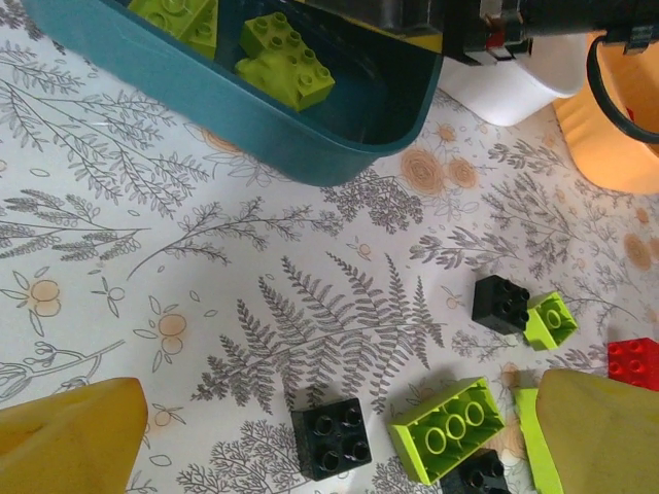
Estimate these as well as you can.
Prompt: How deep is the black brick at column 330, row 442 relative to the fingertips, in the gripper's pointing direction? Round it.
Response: Roughly 0.06m.

